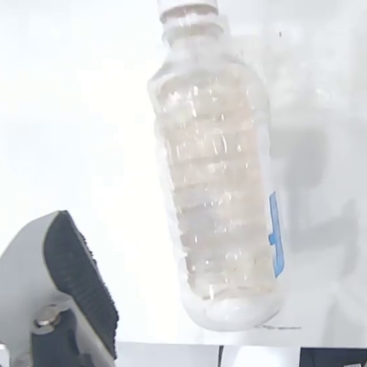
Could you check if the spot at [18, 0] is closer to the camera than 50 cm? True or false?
true

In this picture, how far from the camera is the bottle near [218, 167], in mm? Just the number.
157

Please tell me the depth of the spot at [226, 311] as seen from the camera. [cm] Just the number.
17

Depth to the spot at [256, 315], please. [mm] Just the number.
168

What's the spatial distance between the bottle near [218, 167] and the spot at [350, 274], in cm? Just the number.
14

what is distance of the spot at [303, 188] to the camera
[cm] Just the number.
21

